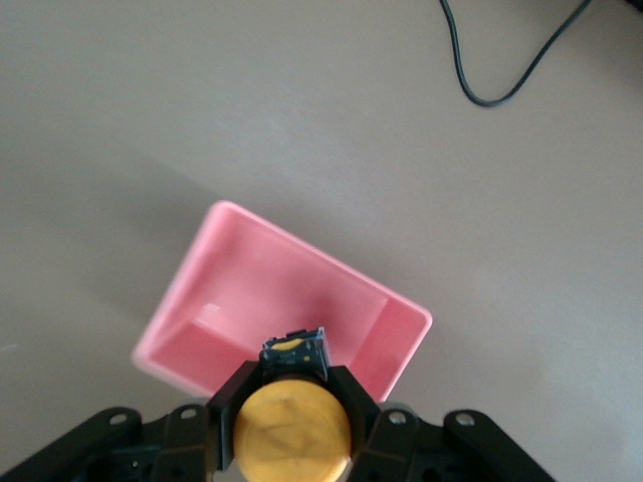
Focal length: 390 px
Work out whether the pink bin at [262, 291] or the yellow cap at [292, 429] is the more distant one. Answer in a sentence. The pink bin is further.
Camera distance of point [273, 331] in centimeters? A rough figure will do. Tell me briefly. 30 centimeters from the camera.
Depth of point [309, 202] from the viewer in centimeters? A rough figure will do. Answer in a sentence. It's about 29 centimeters away.
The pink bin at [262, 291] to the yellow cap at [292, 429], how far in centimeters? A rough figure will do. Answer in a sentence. The distance is about 17 centimeters.
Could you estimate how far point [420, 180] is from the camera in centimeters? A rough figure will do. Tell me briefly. About 29 centimeters.
